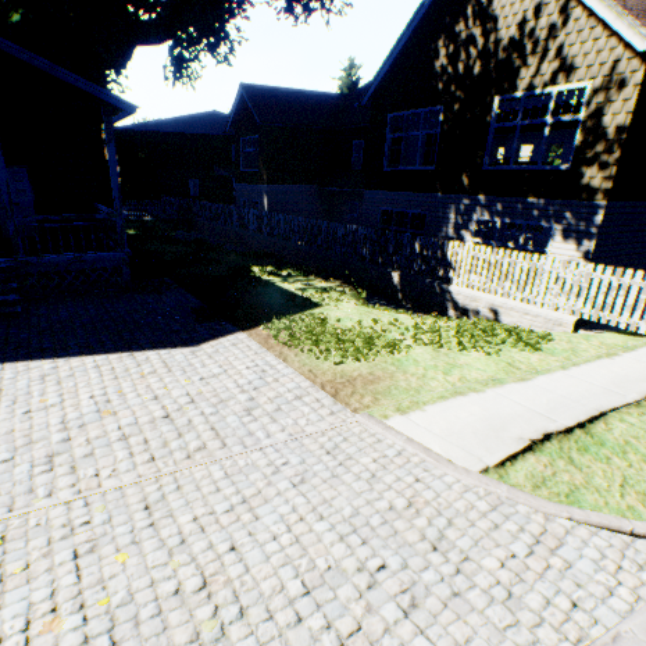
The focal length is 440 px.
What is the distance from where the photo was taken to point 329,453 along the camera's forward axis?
5151mm

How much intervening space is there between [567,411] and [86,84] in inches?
447

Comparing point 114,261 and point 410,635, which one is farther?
point 114,261

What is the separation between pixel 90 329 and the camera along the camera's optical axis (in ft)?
29.3

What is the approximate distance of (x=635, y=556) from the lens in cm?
399

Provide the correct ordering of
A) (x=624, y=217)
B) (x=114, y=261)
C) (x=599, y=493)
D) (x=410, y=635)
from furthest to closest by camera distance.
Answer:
(x=624, y=217)
(x=114, y=261)
(x=599, y=493)
(x=410, y=635)

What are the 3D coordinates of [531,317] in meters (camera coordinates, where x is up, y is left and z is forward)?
(0.05, -5.22, 12.08)

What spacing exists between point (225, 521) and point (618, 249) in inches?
561

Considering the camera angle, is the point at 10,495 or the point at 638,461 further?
the point at 638,461

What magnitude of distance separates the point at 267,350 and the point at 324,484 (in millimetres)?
4051

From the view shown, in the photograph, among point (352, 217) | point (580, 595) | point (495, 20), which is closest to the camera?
point (580, 595)

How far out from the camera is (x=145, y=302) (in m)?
11.1

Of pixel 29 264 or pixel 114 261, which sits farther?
pixel 114 261

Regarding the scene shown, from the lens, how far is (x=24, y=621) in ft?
9.09

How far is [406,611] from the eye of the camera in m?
3.20

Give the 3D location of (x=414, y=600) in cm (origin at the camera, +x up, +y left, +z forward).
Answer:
(-214, -69, 330)

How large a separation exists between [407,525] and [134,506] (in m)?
2.64

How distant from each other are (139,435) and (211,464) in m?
1.16

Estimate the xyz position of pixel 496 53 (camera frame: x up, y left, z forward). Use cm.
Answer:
(806, -513, 1515)

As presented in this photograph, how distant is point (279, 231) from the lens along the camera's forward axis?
2296 centimetres

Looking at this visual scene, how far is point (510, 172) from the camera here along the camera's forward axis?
49.5 feet

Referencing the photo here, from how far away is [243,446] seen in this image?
519 cm

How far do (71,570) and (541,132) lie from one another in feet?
110
